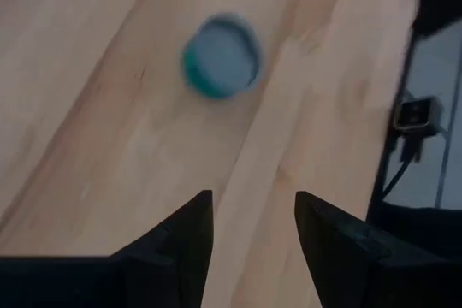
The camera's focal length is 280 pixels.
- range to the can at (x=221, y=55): 9.2in.
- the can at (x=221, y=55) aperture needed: 2.5in.
